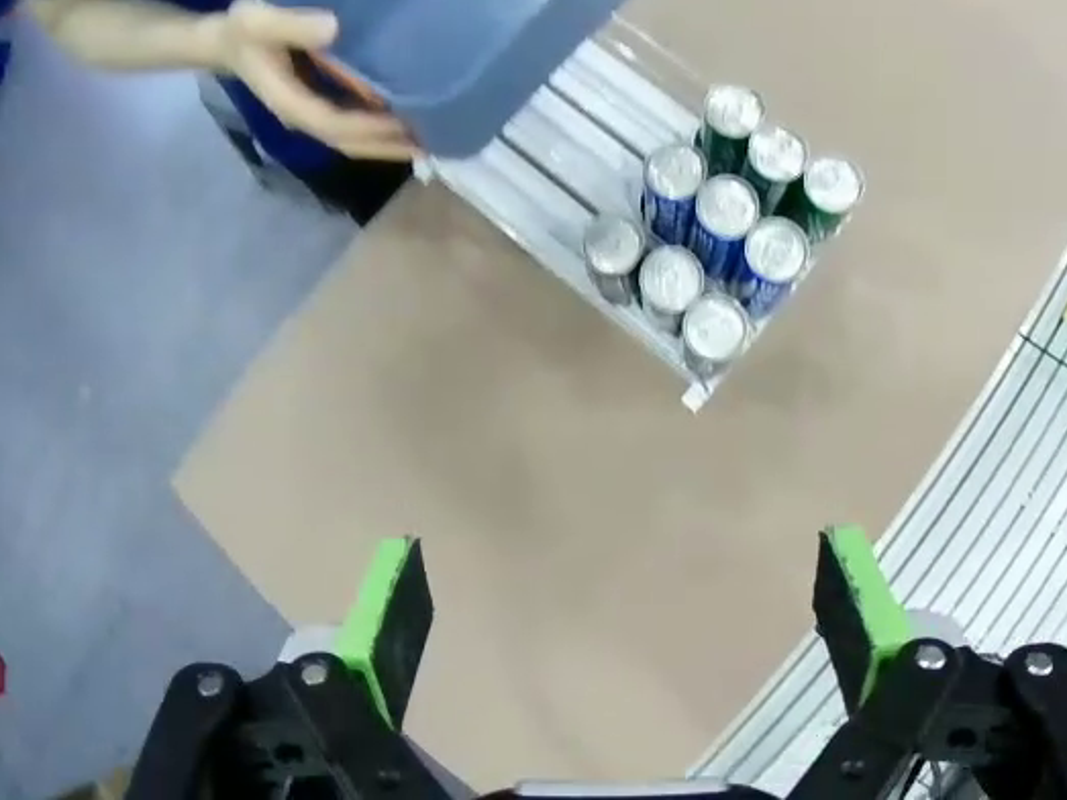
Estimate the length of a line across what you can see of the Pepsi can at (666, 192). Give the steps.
Real span ≈ 4.2 cm
Opposite edges: (644, 189), (694, 197)
Span in the image = sqrt((694 - 644)^2 + (197 - 189)^2) = 51 px
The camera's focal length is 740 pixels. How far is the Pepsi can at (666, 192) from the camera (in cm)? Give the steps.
Distance from the camera = focal length * real span / span in the image = 740 * 4.2 / 51 = 60.9 cm
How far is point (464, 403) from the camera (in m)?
0.70
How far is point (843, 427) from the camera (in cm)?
68.5
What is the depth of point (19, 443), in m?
1.57
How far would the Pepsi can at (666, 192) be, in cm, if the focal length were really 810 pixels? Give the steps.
Distance from the camera = focal length * real span / span in the image = 810 * 4.2 / 51 = 66.7 cm
